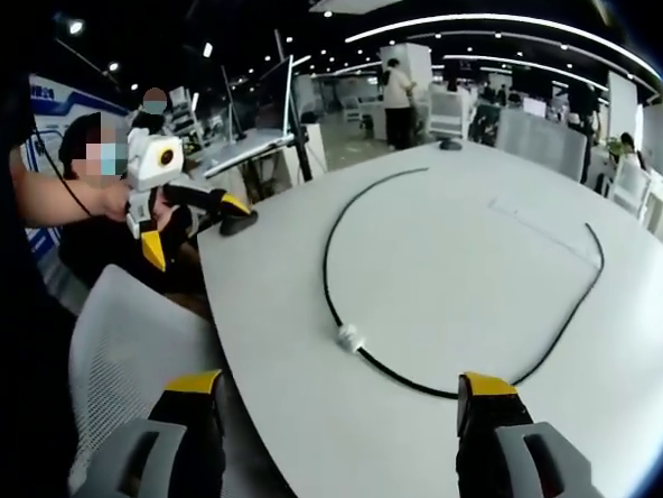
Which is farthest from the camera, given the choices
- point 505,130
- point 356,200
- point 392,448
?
point 505,130

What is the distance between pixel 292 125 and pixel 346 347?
2.312ft

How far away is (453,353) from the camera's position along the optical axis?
0.707 ft

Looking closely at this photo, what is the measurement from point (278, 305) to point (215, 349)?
12.0cm

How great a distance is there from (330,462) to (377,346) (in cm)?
13.8

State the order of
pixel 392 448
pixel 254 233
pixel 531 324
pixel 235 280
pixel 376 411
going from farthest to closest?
1. pixel 254 233
2. pixel 235 280
3. pixel 531 324
4. pixel 376 411
5. pixel 392 448

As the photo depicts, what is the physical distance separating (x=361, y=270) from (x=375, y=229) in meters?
0.113

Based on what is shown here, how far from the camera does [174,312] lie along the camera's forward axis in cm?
30.3

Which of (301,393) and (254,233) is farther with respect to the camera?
(254,233)

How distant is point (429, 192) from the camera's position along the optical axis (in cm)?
52.4

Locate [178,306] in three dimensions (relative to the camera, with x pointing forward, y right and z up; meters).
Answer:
(0.317, -0.247, -0.090)

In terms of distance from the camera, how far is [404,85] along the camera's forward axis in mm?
2756

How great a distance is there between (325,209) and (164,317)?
38.9 centimetres

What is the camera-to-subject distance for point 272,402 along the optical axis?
0.206 metres

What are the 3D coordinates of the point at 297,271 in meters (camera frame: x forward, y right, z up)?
(0.369, -0.054, -0.036)

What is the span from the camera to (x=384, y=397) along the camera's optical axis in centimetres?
19.5

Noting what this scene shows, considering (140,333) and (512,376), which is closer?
(512,376)

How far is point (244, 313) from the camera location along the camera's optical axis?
0.315 meters

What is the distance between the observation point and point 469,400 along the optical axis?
68mm

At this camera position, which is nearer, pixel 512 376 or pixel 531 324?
pixel 512 376

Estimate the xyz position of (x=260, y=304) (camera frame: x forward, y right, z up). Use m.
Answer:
(0.324, -0.103, -0.079)

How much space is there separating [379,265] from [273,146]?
0.440 metres

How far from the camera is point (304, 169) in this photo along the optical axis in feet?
2.664
